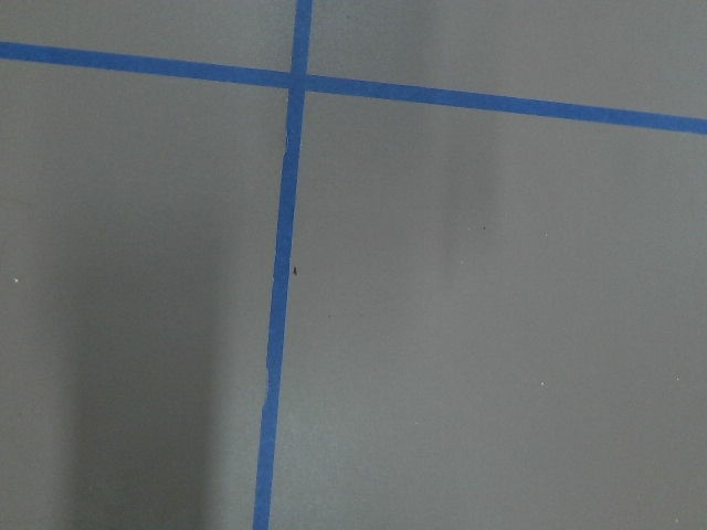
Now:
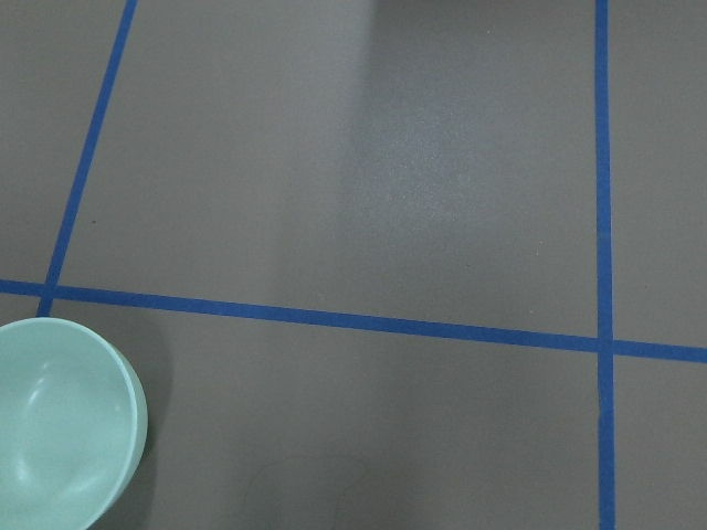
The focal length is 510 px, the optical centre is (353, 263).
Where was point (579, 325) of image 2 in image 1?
[272, 58]
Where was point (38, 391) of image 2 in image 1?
out of view
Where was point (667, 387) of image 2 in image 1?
[358, 124]
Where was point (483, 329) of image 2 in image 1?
[166, 62]
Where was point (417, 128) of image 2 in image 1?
out of view
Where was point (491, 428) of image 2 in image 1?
[171, 168]
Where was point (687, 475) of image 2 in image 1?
[367, 210]
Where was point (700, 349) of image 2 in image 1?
[397, 86]
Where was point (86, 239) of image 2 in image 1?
out of view
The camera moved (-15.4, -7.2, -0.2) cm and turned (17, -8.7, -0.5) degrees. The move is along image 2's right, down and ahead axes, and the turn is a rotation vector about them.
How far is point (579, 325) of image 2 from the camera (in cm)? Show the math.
In image 1: (272, 58)
Lens distortion: small
Corrected for the turn = (272, 58) rotated by (-17, 8.7, 0.5) degrees = (354, 221)
Parallax in x = 354 − 579 = -225 px
Pixels from centre = 354 − 353 = 1 px
Depth = (focal length × move right − pixels from centre × move ahead) ÷ parallax = (510 × (-15.4) − 1 × (-0.2)) ÷ (-225) = (-7854 − (-0.2)) ÷ (-225) = -7853.8 ÷ (-225) = 34.9 cm
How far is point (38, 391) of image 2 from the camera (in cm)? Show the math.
In image 1: out of view, so can't triangulate
Estimated depth ≈ 35.2 cm
